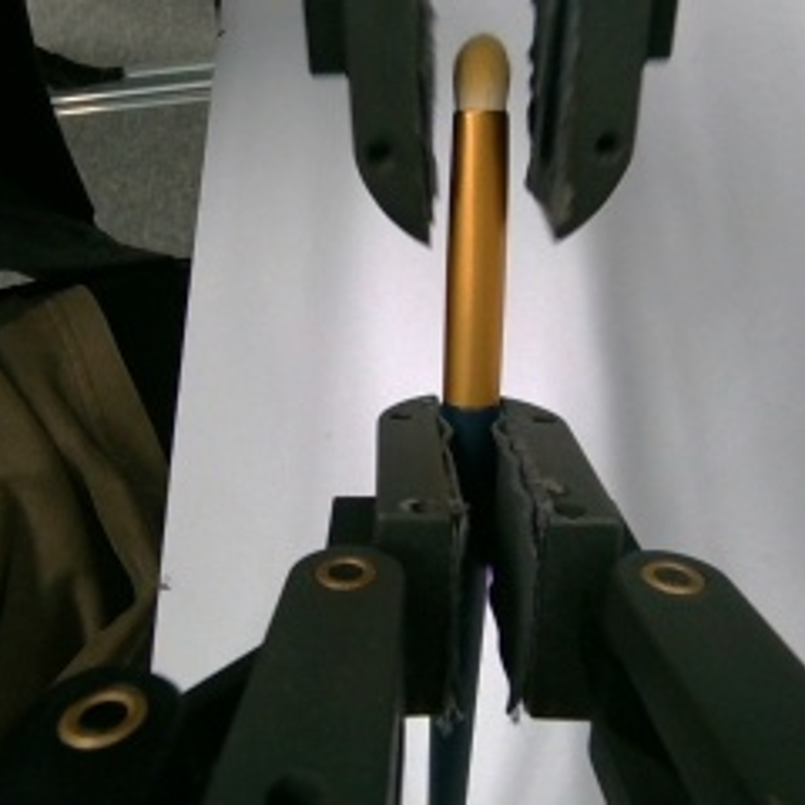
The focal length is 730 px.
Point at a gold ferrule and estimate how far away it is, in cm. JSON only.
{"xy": [477, 125], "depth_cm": 8.4}
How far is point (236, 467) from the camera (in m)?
0.20
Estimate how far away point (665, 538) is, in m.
0.17
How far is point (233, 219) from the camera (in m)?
0.23
